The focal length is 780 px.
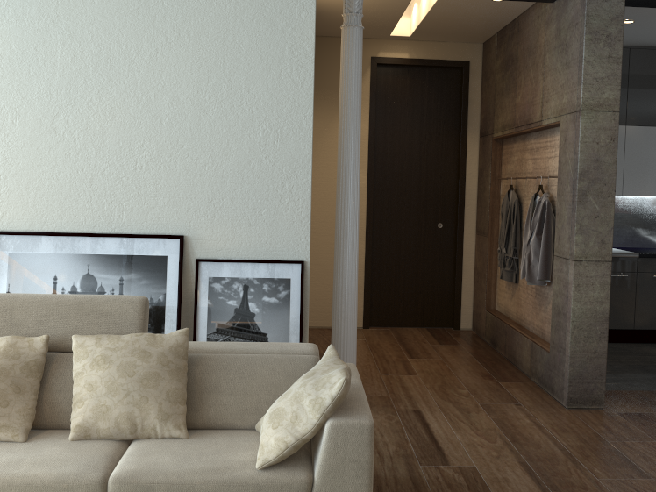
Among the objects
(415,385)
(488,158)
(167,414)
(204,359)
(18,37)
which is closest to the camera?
(167,414)

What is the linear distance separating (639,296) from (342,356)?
3.57 metres

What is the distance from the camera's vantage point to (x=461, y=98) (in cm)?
802

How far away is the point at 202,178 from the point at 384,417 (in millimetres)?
1941

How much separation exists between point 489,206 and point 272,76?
3263 mm

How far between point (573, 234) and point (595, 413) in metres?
1.22

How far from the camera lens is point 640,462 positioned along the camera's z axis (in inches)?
167

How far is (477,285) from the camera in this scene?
798cm

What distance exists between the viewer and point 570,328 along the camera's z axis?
5.23 meters

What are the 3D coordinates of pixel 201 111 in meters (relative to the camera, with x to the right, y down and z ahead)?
(-0.81, -0.86, 5.03)

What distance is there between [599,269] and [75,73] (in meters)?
3.66

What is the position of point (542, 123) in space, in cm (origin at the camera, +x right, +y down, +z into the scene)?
(166, -95, 593)

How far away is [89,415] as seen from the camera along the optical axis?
3320 mm

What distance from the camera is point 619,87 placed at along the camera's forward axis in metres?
5.11

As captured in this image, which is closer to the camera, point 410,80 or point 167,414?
point 167,414

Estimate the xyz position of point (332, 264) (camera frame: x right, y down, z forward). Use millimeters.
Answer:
(52, 191, 8076)

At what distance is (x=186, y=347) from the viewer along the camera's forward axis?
353cm

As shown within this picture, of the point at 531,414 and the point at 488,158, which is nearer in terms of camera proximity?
the point at 531,414

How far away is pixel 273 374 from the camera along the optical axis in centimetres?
356

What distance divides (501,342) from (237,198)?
10.3 ft

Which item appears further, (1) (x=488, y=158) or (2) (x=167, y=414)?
(1) (x=488, y=158)

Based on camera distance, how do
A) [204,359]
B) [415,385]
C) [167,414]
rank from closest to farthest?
[167,414]
[204,359]
[415,385]

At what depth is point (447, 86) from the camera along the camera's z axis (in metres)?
8.07
